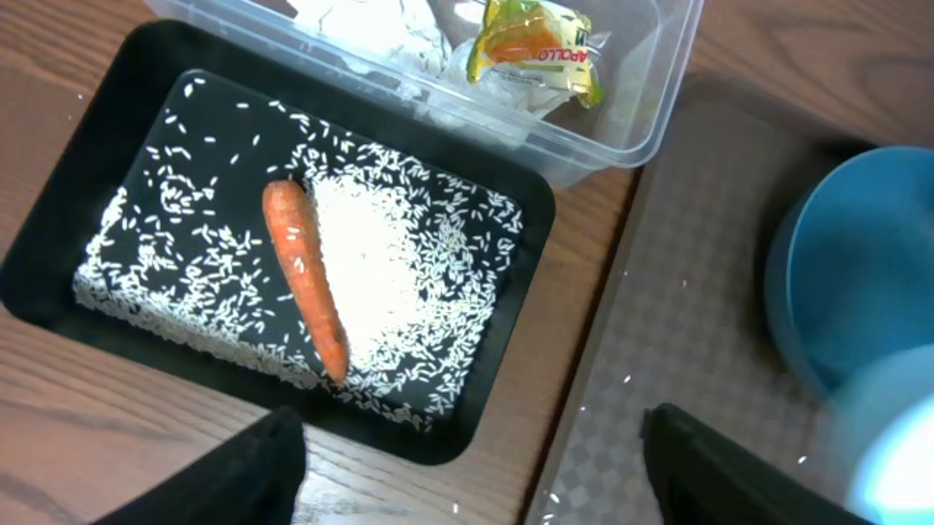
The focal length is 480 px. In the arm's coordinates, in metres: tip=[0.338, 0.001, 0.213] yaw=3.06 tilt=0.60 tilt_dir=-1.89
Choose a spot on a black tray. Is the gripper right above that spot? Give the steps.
Black tray: pixel (167, 50)
Spot straight below the gripper: (413, 355)
Offset right in the image ≈ -0.157 m
Offset up in the image ≈ 0.187 m
Image right, in the arm's axes = (cos(yaw), sin(yaw)) = (cos(3.06), sin(3.06)) = (-0.997, 0.082)
Image up, in the arm's axes = (-sin(yaw), cos(yaw)) = (-0.082, -0.997)
Move = offset right × image right + offset up × image up = -0.157 × (-0.997, 0.082) + 0.187 × (-0.082, -0.997) = (0.141, -0.199) m
New position = tip + move = (0.338, 0.001) + (0.141, -0.199) = (0.479, -0.198) m
Length of the move = √(0.141² + (-0.199)²) = 0.244 m
Lined up (within 0.02 m)? 0.244 ≥ 0.02, so no
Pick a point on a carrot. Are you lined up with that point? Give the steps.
Carrot: pixel (286, 206)
Spot straight below the gripper: (413, 355)
Offset right in the image ≈ -0.079 m
Offset up in the image ≈ 0.090 m
Image right, in the arm's axes = (cos(yaw), sin(yaw)) = (cos(3.06), sin(3.06)) = (-0.997, 0.082)
Image up, in the arm's axes = (-sin(yaw), cos(yaw)) = (-0.082, -0.997)
Move = offset right × image right + offset up × image up = -0.079 × (-0.997, 0.082) + 0.090 × (-0.082, -0.997) = (0.071, -0.096) m
New position = tip + move = (0.338, 0.001) + (0.071, -0.096) = (0.409, -0.095) m
Length of the move = √(0.071² + (-0.096)²) = 0.119 m
Lined up (within 0.02 m)? 0.119 ≥ 0.02, so no
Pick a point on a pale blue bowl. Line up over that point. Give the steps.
Pale blue bowl: pixel (851, 253)
Spot straight below the gripper: (413, 355)
Offset right in the image ≈ 0.333 m
Offset up in the image ≈ 0.076 m
Image right, in the arm's axes = (cos(yaw), sin(yaw)) = (cos(3.06), sin(3.06)) = (-0.997, 0.082)
Image up, in the arm's axes = (-sin(yaw), cos(yaw)) = (-0.082, -0.997)
Move = offset right × image right + offset up × image up = 0.333 × (-0.997, 0.082) + 0.076 × (-0.082, -0.997) = (-0.338, -0.048) m
New position = tip + move = (0.338, 0.001) + (-0.338, -0.048) = (0.000, -0.047) m
Length of the move = √((-0.338)² + (-0.048)²) = 0.341 m
Lined up before moving (within 0.02 m)? 0.341 ≥ 0.02, so no
